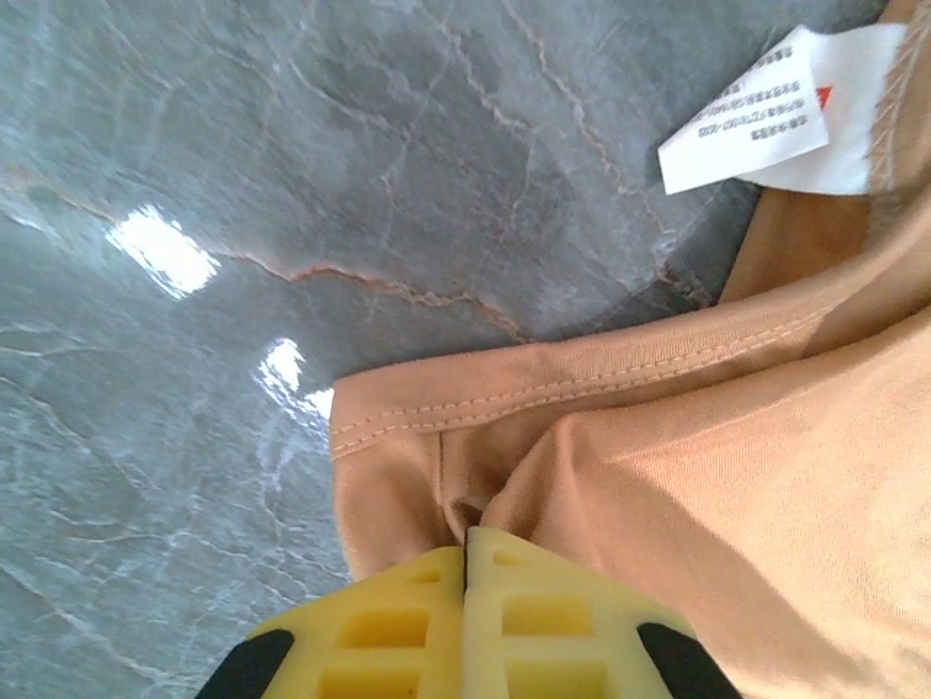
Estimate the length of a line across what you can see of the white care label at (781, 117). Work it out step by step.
True size ≈ 2.4 cm
Edges: (781, 41), (781, 187)
Apparent size = 187 - 41 = 146 px
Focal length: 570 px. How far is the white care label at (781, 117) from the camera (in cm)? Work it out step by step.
Distance from the camera = focal length × true size / apparent size = 570 × 2.4 / 146 = 9.4 cm
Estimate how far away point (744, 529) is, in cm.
12.8
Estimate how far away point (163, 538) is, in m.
0.12
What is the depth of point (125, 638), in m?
0.14
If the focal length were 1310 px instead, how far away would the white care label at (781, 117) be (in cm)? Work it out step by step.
Distance from the camera = focal length × true size / apparent size = 1310 × 2.4 / 146 = 21.5 cm
